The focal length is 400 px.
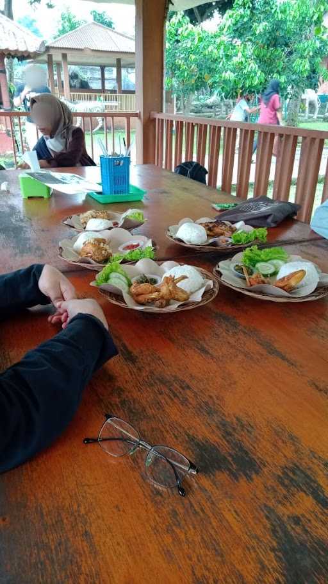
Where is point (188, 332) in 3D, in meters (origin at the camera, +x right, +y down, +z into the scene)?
(0.05, 0.09, 0.87)

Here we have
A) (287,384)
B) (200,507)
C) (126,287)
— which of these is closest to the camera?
(200,507)

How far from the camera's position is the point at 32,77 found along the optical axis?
23.1ft

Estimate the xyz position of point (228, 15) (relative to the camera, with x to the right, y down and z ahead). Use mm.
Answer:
(1311, -5615, 8086)

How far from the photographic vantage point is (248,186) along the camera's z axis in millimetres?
3752

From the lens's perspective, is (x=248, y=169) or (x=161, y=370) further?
(x=248, y=169)

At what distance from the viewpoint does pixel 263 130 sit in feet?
11.1

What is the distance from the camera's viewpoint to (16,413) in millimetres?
536

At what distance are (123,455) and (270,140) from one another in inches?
131

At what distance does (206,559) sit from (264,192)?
3.49 meters

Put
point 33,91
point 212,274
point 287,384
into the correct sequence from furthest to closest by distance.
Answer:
point 33,91 → point 212,274 → point 287,384

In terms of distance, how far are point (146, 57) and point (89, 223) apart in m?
3.75

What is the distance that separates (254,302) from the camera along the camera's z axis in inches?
39.6

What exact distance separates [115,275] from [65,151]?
2.43 metres

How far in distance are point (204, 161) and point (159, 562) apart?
14.1ft

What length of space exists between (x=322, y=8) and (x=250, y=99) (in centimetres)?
200

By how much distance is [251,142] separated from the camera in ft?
11.8

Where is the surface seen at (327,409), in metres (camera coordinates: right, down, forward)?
(0.27, 0.19, 0.64)

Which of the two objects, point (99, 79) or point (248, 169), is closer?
point (248, 169)

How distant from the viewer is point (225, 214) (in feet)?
5.52

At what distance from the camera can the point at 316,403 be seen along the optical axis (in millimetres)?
657

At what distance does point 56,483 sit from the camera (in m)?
0.51

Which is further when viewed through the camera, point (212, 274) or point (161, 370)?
point (212, 274)
